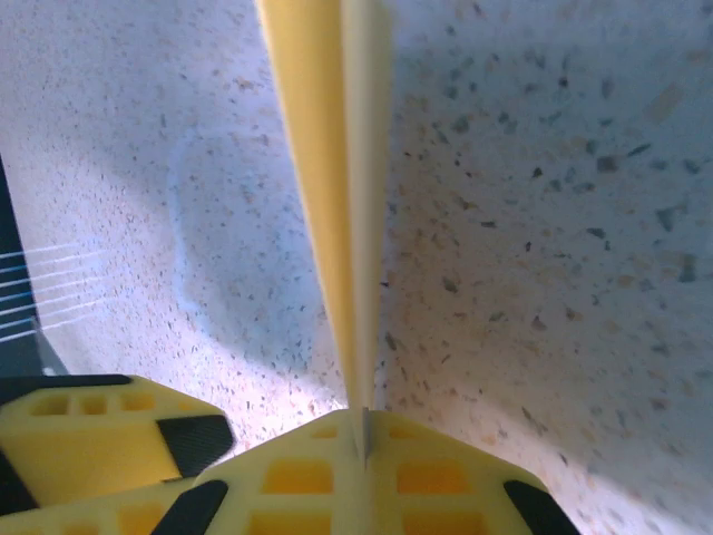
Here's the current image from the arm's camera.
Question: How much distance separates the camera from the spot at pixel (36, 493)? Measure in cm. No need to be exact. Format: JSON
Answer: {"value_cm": 12}

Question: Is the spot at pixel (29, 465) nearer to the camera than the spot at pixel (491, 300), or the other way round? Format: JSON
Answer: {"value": "spot at pixel (491, 300)"}

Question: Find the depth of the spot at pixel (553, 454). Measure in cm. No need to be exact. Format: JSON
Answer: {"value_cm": 9}

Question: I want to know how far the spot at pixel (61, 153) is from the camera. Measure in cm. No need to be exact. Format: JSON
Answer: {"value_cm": 30}

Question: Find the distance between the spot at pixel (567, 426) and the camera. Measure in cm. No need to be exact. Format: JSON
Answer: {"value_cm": 9}

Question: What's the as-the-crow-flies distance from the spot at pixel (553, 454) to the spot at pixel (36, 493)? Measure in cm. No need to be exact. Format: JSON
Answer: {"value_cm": 14}

